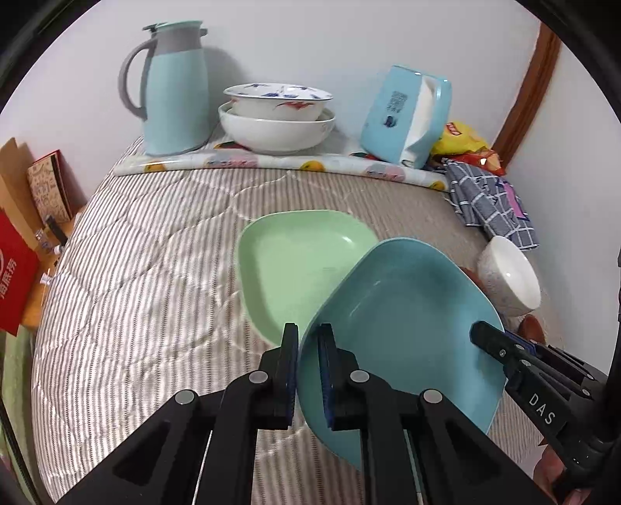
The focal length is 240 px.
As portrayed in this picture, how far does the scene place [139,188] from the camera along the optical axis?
273 mm

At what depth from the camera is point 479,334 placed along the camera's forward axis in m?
0.135

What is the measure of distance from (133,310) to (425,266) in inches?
10.05

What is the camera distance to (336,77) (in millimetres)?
369

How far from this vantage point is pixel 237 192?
296 mm

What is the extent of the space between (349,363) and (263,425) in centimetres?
4.0

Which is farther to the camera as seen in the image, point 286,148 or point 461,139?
point 461,139

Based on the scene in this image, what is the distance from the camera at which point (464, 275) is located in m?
0.145

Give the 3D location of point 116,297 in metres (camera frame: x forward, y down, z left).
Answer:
(0.186, 0.028, 0.196)

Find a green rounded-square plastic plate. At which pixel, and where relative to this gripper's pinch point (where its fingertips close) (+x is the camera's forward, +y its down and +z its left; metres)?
[294, 260], offset (0.105, -0.044, 0.012)

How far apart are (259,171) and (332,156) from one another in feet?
0.382

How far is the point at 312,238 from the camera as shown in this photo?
0.248 meters

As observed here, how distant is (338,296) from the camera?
0.420 ft

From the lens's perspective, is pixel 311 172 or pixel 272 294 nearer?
pixel 272 294

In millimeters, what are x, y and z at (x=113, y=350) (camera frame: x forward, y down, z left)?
(157, 75, 179)

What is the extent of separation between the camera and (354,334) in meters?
0.134

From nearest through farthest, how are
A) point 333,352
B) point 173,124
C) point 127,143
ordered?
point 333,352
point 173,124
point 127,143

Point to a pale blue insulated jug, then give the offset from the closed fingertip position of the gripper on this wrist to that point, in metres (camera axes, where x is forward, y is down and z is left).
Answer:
(175, 93), offset (0.112, -0.298, 0.197)

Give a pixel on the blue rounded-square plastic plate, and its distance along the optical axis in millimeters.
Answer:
[403,311], 148 millimeters

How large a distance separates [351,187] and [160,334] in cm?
31.8
